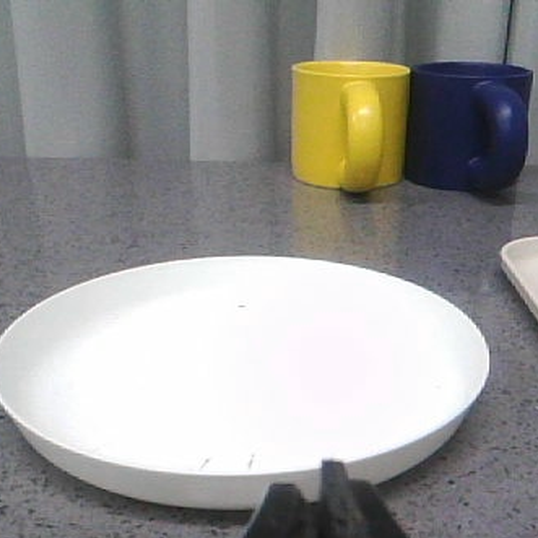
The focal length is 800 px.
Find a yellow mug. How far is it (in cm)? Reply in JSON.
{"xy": [348, 104], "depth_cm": 53.7}
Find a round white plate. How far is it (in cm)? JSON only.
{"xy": [203, 381], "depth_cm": 31.7}
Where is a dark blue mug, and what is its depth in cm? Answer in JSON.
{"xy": [467, 109], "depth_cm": 55.8}
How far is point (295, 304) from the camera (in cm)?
38.1
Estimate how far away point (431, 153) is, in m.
0.585
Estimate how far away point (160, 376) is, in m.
0.319
